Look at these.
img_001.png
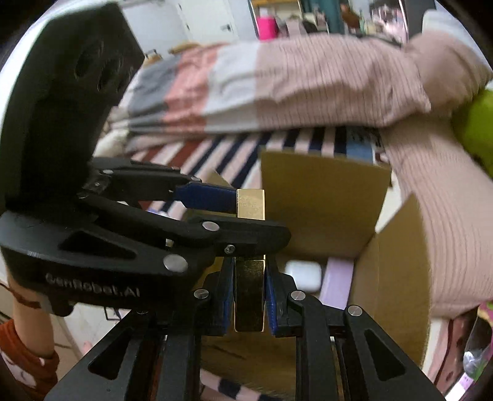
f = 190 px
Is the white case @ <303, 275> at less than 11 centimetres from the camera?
No

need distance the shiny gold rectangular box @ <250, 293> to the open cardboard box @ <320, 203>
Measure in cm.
11.4

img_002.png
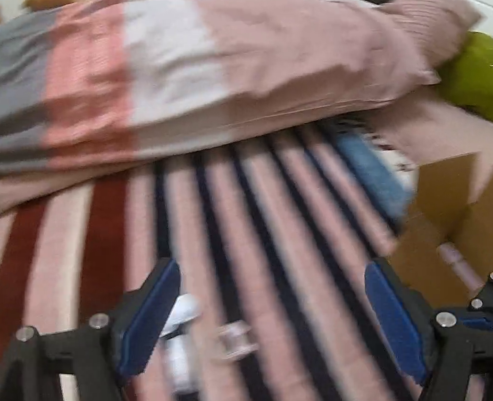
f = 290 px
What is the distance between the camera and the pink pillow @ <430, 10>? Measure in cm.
43.4

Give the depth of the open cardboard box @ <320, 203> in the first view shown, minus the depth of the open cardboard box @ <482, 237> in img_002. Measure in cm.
-10.7

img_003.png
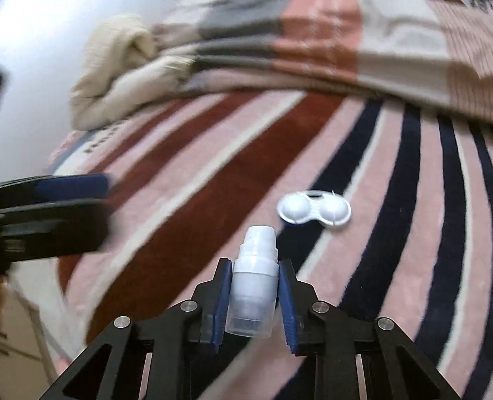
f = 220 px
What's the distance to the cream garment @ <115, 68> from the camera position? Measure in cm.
44.4

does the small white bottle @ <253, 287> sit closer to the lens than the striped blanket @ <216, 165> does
Yes

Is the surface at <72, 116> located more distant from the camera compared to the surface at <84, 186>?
Yes

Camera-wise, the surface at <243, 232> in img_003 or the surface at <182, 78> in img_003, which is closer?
surface at <243, 232> in img_003

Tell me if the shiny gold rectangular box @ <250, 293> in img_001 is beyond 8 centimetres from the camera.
Yes

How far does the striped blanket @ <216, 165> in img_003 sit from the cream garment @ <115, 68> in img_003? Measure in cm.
48.8

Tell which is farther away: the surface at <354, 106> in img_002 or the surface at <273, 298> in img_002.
surface at <354, 106> in img_002

